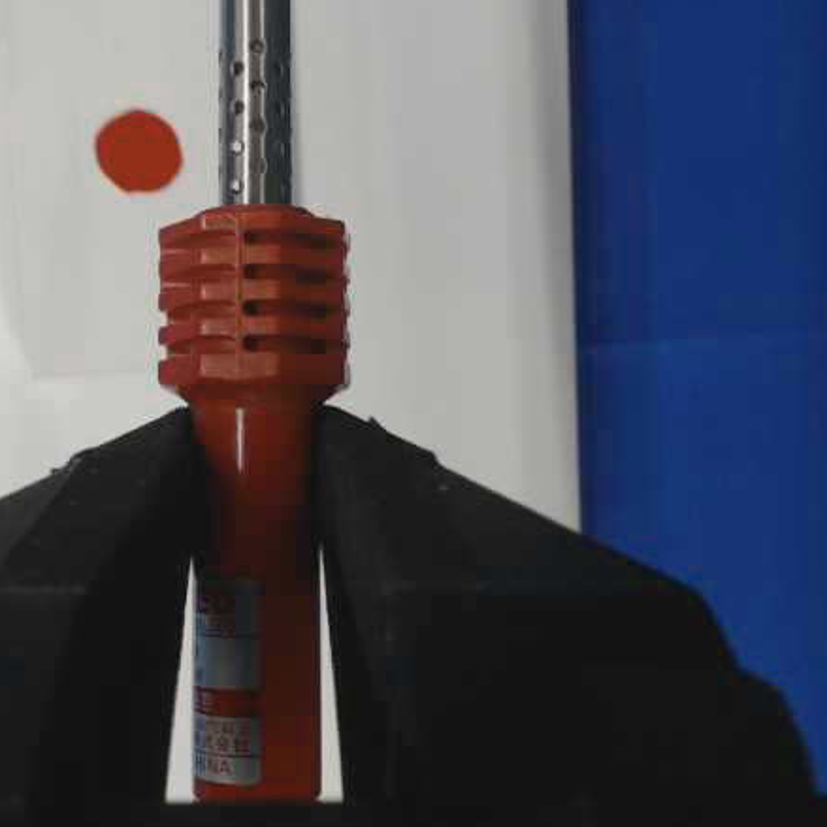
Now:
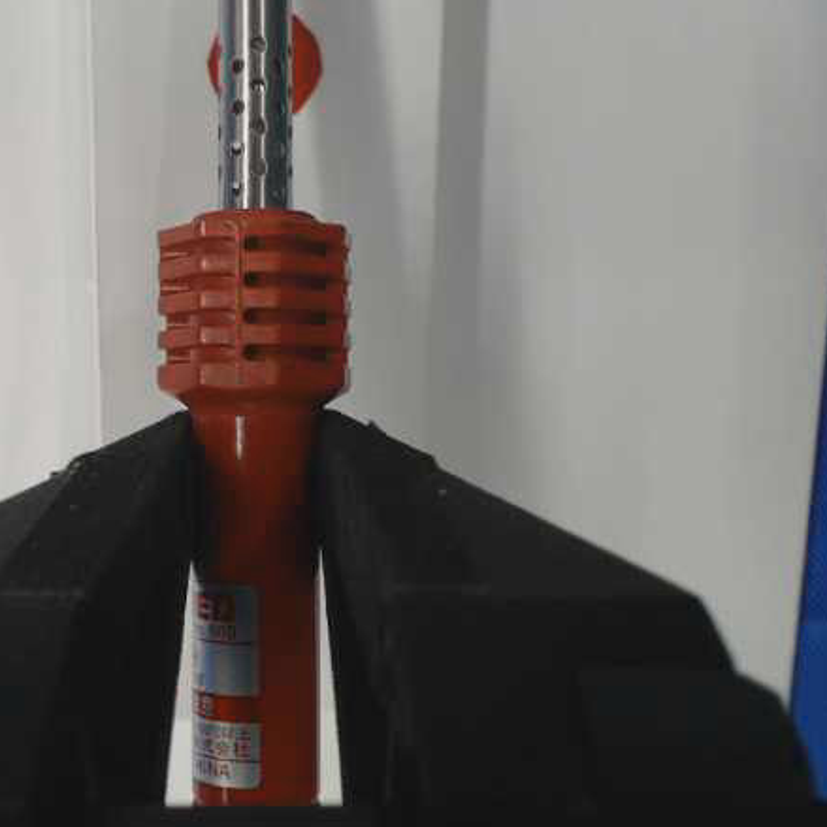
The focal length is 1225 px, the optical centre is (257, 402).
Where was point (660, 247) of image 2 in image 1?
[436, 34]
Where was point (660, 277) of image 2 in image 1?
[438, 57]
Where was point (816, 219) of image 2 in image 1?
[553, 13]
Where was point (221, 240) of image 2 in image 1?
moved
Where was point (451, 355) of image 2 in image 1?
hidden
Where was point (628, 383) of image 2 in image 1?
[421, 139]
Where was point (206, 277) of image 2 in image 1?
moved
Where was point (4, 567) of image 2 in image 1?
on the gripper
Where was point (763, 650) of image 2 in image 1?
[548, 357]
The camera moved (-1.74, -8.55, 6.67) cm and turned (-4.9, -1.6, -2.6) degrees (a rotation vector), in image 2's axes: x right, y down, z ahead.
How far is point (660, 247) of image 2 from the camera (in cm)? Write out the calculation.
Same point in image 1: (436, 34)
Lens distortion: small
Corrected for the turn = (436, 34) rotated by (4.9, 1.6, 2.6) degrees = (497, -76)
Parallax in y = -76 - 247 = -323 px
Pixels from centre = -76 - 402 = -478 px
Depth = (focal length × move down - pixels from centre × move ahead) / parallax = (1225 × (-8.55) - (-478) × 6.67) / (-323) = (-10473.75 - (-3188.26)) / (-323) = -7285.49 / (-323) = 22.6 cm
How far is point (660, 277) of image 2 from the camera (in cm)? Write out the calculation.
Same point in image 1: (438, 57)
Lens distortion: small
Corrected for the turn = (438, 57) rotated by (4.9, 1.6, 2.6) degrees = (497, -51)
Parallax in y = -51 - 277 = -328 px
Pixels from centre = -51 - 402 = -453 px
Depth = (focal length × move down - pixels from centre × move ahead) / parallax = (1225 × (-8.55) - (-453) × 6.67) / (-328) = (-10473.75 - (-3021.51)) / (-328) = -7452.24 / (-328) = 22.7 cm
